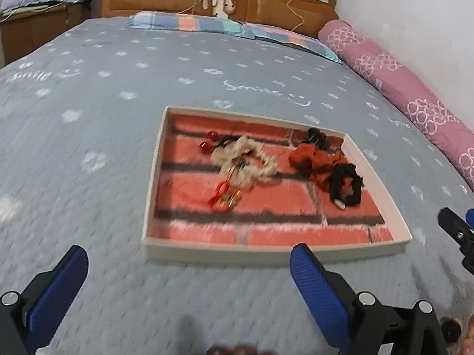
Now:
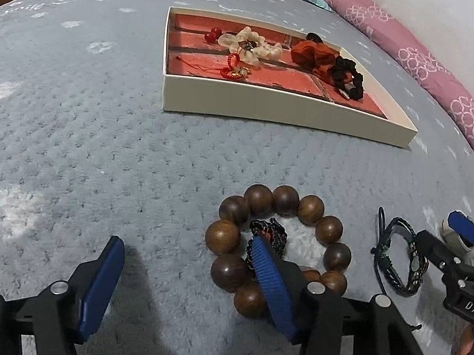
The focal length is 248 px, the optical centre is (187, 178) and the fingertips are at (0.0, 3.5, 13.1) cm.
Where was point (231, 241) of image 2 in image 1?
out of view
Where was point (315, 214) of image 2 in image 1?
out of view
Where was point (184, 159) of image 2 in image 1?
[159, 318]
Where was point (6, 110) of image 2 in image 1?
[9, 238]
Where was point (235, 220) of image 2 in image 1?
out of view
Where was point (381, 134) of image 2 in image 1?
[369, 253]
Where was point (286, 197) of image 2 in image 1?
out of view
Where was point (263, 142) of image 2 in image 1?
[237, 291]
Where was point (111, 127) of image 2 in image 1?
[100, 280]
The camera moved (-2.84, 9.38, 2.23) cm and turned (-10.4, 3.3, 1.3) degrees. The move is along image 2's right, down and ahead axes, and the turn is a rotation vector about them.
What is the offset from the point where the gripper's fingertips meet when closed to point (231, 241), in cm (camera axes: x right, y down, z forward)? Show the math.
Same point in image 1: out of view, so can't triangulate
Depth by eye ≈ 12.7 cm
Right of the camera = (x - centre x) × depth / focal length = (231 - 187) × 12.7 / 248 = 2.3 cm
Down from the camera = (y - centre y) × depth / focal length = (241 - 178) × 12.7 / 248 = 3.2 cm
From the fingertips = (right, down, depth) - fingertips = (2.3, 3.2, 12.7) - (0.0, 3.5, 13.1) = (2.3, -0.3, -0.4) cm
Between the fingers? maybe
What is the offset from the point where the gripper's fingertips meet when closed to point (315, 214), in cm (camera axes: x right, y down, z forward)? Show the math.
Same point in image 1: out of view, so can't triangulate
Depth by eye ≈ 14.6 cm
Right of the camera ≈ 8.4 cm
Down from the camera ≈ 2.4 cm
From the fingertips = (right, down, depth) - fingertips = (8.4, 2.4, 14.6) - (0.0, 3.5, 13.1) = (8.4, -1.1, 1.5) cm
Between the fingers? no
